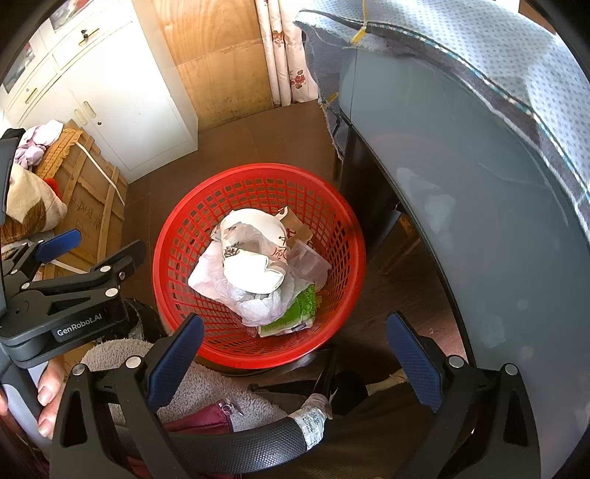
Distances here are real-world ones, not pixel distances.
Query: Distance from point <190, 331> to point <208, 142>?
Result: As the crow flies, point <208, 142> to point <190, 331> is 127.5cm.
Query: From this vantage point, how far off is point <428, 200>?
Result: In camera coordinates, point <428, 200> has a depth of 9.6cm.
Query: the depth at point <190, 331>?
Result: The camera is separated from point <190, 331> by 9.0cm.
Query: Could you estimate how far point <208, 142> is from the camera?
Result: From the viewpoint of this photo, point <208, 142> is 109.7cm away.
